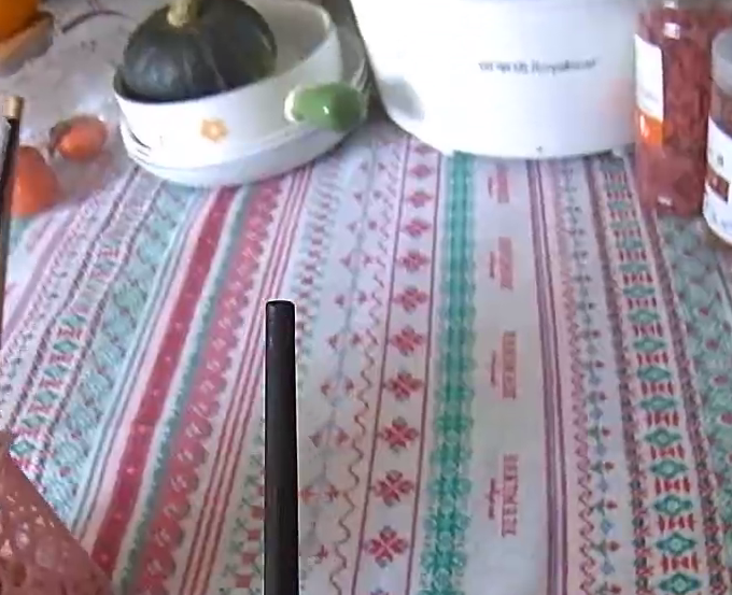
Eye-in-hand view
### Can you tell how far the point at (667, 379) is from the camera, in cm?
approximately 34.9cm

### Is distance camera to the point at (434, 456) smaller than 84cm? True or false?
true

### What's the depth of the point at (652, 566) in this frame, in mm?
approximately 280mm

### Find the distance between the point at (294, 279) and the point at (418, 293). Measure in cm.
approximately 7.3cm

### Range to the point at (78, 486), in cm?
approximately 36.0cm

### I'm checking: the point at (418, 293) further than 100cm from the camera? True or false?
false

